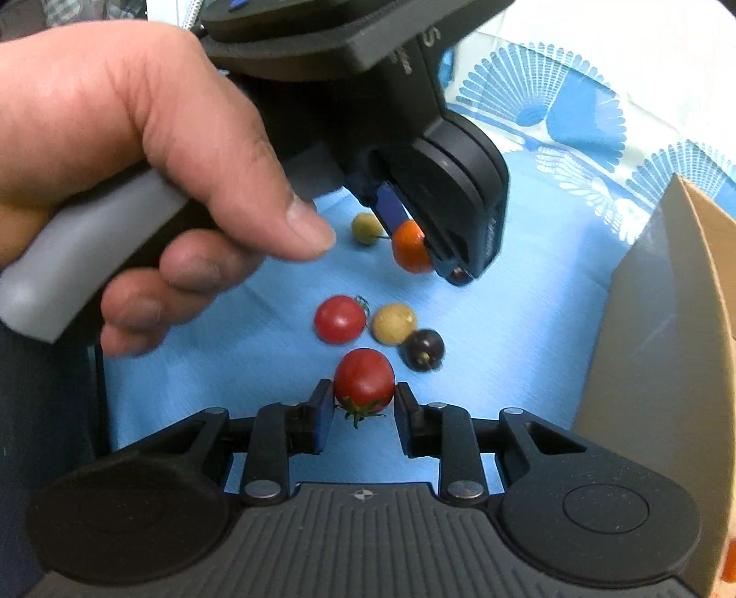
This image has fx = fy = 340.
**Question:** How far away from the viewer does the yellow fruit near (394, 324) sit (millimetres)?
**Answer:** Around 207 mm.

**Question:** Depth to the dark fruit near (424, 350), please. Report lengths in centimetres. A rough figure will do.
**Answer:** It's about 20 cm away.

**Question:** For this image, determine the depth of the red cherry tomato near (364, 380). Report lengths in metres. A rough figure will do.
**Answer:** The depth is 0.14 m.

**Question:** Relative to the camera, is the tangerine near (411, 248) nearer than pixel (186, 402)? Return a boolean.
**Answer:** false

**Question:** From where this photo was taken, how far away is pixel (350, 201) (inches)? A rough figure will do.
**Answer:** I'd say 12 in.

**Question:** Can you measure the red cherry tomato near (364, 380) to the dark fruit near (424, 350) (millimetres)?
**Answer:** 72 mm or so.

